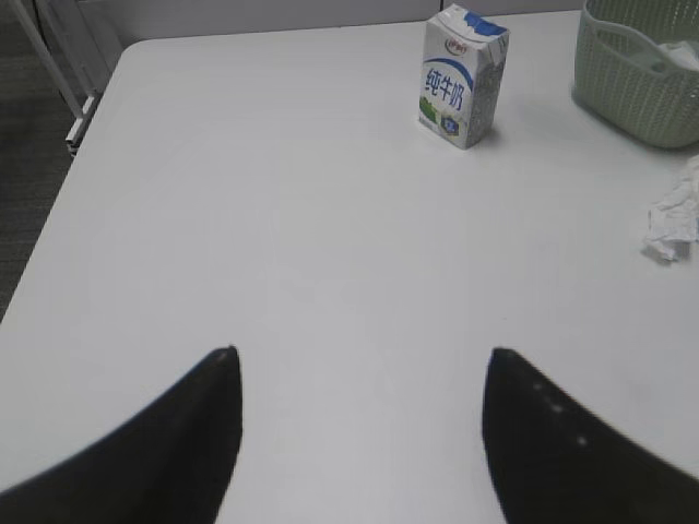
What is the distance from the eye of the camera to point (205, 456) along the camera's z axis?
9.6 cm

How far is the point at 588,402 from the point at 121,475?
0.337 meters

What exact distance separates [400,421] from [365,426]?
0.023 metres

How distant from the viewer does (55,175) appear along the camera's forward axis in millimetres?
1489

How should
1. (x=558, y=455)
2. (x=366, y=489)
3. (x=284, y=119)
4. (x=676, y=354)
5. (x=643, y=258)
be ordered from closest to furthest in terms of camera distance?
1. (x=558, y=455)
2. (x=366, y=489)
3. (x=676, y=354)
4. (x=643, y=258)
5. (x=284, y=119)

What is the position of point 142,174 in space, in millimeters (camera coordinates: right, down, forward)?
(-199, -68, 510)

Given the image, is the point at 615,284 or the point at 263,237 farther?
the point at 263,237

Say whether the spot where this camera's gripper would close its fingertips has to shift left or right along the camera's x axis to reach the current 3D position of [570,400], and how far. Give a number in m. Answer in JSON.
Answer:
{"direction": "right", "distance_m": 0.036}

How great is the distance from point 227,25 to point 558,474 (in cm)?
67.3

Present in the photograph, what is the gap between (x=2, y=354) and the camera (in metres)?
0.394

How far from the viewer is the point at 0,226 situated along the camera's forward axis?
1377 millimetres

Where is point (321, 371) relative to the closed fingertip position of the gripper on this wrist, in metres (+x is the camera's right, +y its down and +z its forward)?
(-0.024, 0.054, 0.251)

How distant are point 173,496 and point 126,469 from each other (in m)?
0.012

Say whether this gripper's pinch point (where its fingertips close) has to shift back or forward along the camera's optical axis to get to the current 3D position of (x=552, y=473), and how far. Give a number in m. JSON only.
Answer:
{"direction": "back", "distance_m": 0.036}

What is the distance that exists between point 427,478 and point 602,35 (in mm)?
402

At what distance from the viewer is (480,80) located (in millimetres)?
452

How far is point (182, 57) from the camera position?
2.087 feet

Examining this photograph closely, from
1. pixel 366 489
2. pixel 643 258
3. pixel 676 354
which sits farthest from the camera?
pixel 643 258

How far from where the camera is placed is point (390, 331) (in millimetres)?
387

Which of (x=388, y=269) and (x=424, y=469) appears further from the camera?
(x=388, y=269)

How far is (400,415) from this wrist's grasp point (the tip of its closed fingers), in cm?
24.2

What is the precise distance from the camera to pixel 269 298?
0.411m

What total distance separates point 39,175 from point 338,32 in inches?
47.06

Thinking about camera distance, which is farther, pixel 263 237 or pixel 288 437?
pixel 263 237

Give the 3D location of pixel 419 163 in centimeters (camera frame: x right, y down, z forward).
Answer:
(6.2, -7.7, 49.8)

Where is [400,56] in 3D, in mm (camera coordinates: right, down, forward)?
(54, -216, 611)

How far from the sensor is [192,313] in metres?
0.407
